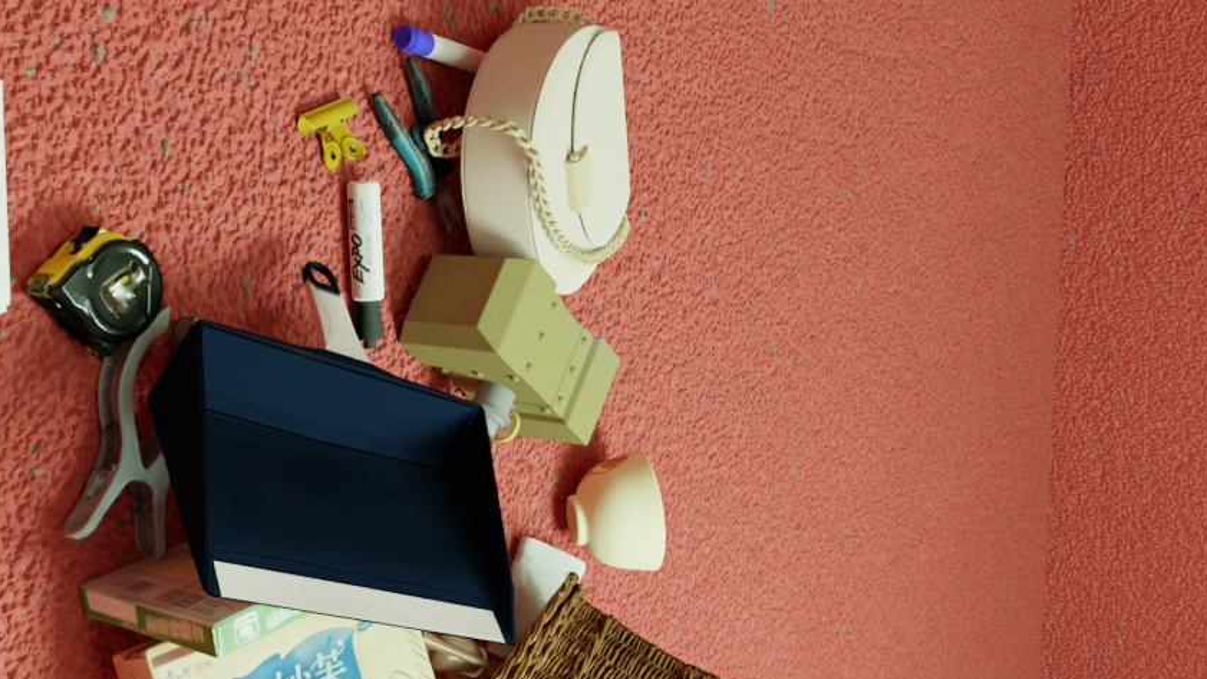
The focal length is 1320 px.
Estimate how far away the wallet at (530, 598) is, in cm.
123.2
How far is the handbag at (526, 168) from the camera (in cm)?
109.6
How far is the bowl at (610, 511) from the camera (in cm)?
126.7
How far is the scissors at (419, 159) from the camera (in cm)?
104.0
